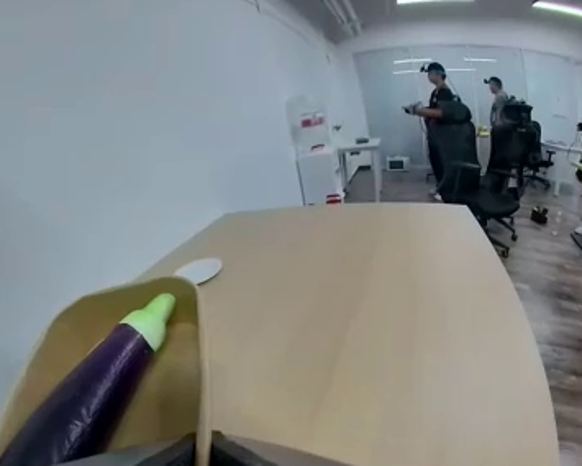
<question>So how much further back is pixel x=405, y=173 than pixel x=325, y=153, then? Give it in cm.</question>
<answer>~281.9 centimetres</answer>
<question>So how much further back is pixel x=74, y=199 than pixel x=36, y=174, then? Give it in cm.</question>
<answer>~9.5 centimetres</answer>
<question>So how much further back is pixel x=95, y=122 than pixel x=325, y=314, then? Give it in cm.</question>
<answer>~17.9 centimetres</answer>
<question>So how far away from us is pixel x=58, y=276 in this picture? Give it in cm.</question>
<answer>~46.7 centimetres</answer>
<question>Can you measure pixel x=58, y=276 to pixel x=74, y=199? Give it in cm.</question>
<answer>~22.8 centimetres</answer>
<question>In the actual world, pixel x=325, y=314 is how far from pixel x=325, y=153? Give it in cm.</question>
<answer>~177.2 centimetres</answer>
